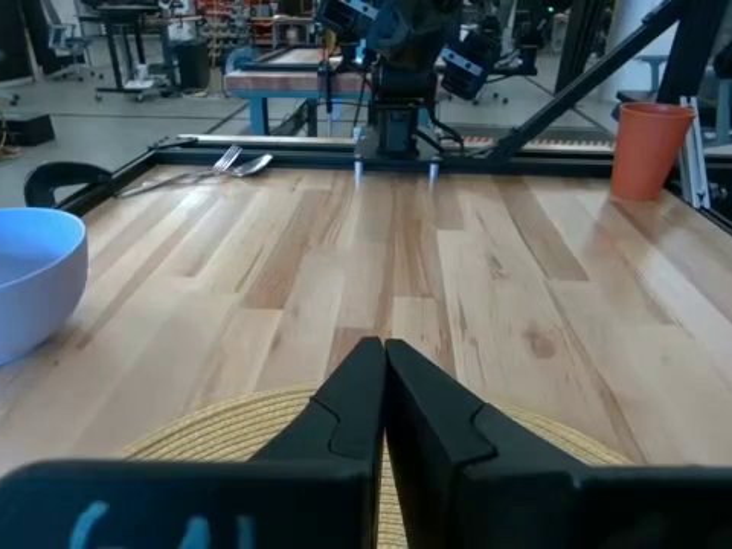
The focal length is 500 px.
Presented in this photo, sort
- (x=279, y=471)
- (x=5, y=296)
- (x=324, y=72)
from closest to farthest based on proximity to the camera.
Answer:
(x=279, y=471), (x=5, y=296), (x=324, y=72)

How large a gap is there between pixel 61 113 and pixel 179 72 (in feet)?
4.093

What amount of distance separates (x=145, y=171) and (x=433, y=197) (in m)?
0.427

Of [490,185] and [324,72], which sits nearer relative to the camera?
[490,185]

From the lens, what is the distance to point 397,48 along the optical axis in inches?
19.62

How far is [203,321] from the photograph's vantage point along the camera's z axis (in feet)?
1.275

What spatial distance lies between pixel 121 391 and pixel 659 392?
14.02 inches

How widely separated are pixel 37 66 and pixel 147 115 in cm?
129.9

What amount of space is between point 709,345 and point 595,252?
158 mm

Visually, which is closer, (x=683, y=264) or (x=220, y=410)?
(x=220, y=410)

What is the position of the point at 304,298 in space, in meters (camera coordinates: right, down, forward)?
(-0.054, 0.020, 0.423)

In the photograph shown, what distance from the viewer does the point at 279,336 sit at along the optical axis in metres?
0.375

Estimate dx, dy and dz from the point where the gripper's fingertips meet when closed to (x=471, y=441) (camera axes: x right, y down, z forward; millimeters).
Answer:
(8, 1, -46)

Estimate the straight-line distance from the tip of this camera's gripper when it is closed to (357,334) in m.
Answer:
0.272

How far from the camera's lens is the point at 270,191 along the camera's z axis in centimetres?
65.5

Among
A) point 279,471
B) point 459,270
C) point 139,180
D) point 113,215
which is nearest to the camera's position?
point 279,471

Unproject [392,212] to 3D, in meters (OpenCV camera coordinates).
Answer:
(0.031, -0.074, 0.597)

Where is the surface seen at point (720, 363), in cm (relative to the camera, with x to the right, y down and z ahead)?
(25.4, 6.4, 36.1)

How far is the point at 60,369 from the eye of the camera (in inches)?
13.08

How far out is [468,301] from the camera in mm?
428

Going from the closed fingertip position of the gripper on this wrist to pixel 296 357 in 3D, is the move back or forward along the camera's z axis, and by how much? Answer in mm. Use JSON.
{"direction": "forward", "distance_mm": 244}

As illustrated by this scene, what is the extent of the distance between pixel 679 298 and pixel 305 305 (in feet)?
1.067

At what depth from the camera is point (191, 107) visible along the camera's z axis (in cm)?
510.1

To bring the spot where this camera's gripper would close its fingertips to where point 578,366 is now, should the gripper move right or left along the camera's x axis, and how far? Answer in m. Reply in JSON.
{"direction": "right", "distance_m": 0.144}

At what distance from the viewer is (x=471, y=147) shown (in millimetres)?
767

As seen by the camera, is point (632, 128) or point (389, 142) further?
point (389, 142)

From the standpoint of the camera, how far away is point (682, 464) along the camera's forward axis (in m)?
0.280
